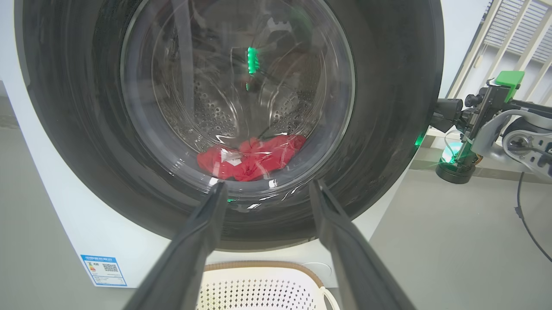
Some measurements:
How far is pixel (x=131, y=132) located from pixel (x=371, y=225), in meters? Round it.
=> 0.43 meters
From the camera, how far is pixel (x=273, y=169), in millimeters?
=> 367 millimeters
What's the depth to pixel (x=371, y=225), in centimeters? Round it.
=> 41 centimeters
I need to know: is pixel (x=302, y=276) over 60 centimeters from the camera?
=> no
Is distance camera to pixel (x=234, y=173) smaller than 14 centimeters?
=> no
